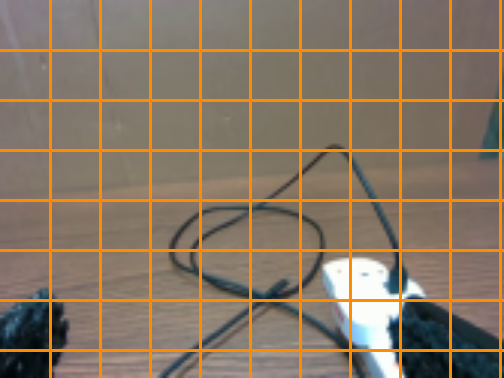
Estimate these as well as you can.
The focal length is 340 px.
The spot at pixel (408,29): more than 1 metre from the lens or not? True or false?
False.
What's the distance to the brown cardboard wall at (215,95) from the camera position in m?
0.577 metres.
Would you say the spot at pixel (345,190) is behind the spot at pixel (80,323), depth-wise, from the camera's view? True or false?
True.
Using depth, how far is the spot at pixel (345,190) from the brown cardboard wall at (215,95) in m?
0.269 metres.
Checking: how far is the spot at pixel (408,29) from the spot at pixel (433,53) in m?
0.059 metres.
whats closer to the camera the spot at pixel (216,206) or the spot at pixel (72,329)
The spot at pixel (72,329).
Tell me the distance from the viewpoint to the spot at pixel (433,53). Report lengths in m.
0.578 metres.
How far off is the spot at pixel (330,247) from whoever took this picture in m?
0.424 metres.
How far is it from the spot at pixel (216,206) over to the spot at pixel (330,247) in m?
0.192 metres.
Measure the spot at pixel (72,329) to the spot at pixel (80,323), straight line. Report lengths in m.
0.008 metres.
